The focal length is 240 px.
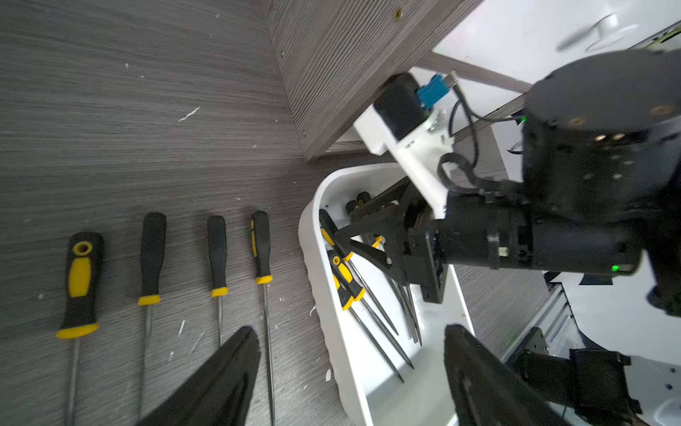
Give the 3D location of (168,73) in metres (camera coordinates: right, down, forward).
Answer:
(-0.168, -0.116, 0.224)

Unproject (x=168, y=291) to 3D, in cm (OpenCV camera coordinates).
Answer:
(-13.8, 6.3, 18.4)

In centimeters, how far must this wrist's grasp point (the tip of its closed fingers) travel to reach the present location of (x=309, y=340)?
16.0

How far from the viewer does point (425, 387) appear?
267 millimetres

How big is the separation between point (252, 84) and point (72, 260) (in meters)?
0.211

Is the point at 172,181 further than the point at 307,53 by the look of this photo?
No

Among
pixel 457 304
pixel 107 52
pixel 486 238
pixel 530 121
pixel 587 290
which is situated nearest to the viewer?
pixel 530 121

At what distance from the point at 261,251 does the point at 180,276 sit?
0.063 m

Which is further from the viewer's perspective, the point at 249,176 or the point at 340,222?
the point at 340,222

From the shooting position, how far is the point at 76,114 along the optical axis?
0.179 meters

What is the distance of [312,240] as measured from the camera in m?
0.212

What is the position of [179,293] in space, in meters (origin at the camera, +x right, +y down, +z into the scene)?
(-0.132, 0.065, 0.187)

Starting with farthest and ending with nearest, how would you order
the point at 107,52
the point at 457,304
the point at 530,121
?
the point at 457,304
the point at 107,52
the point at 530,121

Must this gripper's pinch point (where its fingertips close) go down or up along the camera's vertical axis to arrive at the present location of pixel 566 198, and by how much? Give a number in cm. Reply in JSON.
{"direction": "up", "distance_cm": 5.3}

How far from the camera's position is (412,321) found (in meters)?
0.304

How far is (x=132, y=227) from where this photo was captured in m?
0.181

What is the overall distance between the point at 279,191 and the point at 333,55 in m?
0.133

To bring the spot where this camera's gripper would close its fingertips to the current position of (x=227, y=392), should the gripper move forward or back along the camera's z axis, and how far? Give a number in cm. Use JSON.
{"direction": "back", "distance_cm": 1.9}

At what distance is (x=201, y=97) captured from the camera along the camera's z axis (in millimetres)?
235

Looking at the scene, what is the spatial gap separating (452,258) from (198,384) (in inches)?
6.45

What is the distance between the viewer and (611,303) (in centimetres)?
55.2

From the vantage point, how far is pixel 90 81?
0.189 meters

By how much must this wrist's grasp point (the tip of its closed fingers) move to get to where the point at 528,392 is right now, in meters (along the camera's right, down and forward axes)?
(0.048, -0.004, -0.032)

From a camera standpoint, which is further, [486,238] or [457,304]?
[457,304]

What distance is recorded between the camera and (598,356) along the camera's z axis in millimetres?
337

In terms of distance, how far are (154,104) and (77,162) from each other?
0.233ft

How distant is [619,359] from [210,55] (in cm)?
62.1
